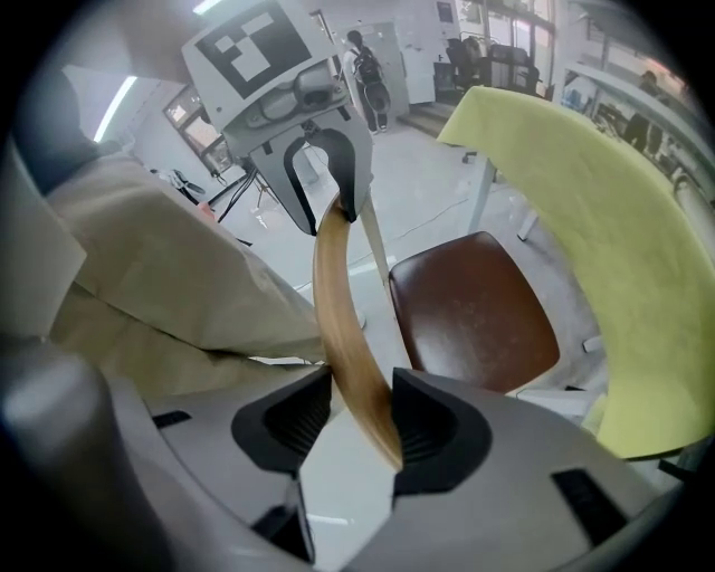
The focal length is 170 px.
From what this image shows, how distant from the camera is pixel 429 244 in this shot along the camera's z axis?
3.231 ft

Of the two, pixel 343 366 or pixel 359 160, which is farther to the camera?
pixel 359 160

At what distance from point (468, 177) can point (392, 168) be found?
2.455 feet

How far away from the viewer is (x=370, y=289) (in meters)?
1.005

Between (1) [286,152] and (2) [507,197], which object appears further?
(2) [507,197]

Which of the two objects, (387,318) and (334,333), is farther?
(387,318)

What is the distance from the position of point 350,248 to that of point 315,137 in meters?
1.046

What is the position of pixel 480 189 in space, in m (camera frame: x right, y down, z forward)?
(0.402, -0.327, 0.452)

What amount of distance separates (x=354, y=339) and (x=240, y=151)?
0.165 m

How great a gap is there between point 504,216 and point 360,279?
3.668 feet

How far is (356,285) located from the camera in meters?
1.040

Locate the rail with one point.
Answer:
[334, 301]

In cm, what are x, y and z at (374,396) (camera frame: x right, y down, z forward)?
(0.8, 6.8, 9.4)

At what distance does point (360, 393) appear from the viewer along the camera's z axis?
95 mm

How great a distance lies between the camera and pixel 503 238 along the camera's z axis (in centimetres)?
87.8

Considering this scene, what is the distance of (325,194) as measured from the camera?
1.588m

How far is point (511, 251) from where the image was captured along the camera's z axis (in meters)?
0.830

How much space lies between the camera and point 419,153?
1.560m
